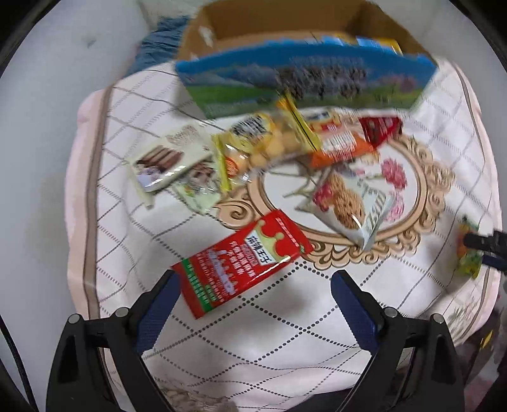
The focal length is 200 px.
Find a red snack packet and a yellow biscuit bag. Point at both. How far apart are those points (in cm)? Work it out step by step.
Red snack packet: pixel (242, 263), depth ≈ 17.6 cm
Yellow biscuit bag: pixel (263, 142), depth ≈ 20.4 cm
Offset in the image plane ≈ 12.4 cm
Depth offset = 20.4 − 17.6 = 2.8 cm
Straight-line distance = √(offset in the image plane² + depth offset²) = √(12.4² + 2.8²) = 12.7 cm
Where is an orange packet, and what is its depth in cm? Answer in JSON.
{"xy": [339, 142], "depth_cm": 19.2}
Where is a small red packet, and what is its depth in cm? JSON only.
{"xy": [380, 130], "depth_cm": 20.8}
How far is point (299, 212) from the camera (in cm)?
19.4
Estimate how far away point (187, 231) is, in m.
0.194
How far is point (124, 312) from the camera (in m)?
0.063
